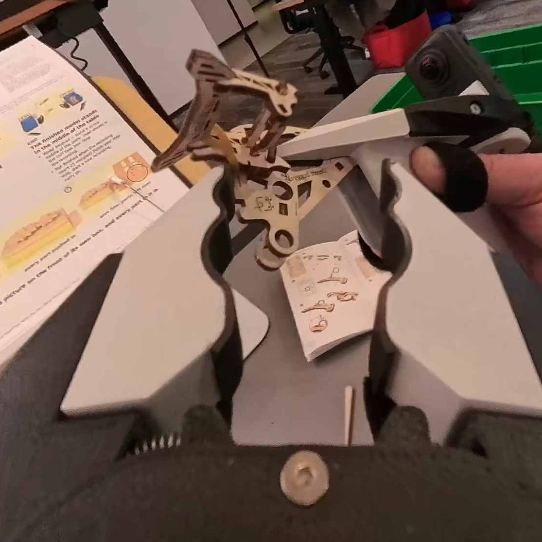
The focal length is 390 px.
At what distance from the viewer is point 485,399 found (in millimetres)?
63

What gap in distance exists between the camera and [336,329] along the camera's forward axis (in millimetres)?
418

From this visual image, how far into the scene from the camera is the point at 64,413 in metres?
0.068

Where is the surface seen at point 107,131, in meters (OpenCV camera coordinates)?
(-0.183, -0.164, 0.441)

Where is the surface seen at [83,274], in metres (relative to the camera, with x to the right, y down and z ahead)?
(-0.179, -0.004, 0.406)

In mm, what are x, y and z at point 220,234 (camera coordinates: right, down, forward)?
(-12, -11, 103)

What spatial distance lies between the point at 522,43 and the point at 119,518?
692 mm

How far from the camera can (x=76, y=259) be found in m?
0.411

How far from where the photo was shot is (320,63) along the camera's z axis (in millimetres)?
3514

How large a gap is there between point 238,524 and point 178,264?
53 mm

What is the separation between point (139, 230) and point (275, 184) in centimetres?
28.6

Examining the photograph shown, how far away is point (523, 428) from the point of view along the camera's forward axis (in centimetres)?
6.0

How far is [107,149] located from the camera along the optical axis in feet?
1.436

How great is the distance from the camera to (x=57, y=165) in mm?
432

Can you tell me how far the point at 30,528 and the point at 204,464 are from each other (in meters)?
0.020

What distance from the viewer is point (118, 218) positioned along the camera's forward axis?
0.420 m
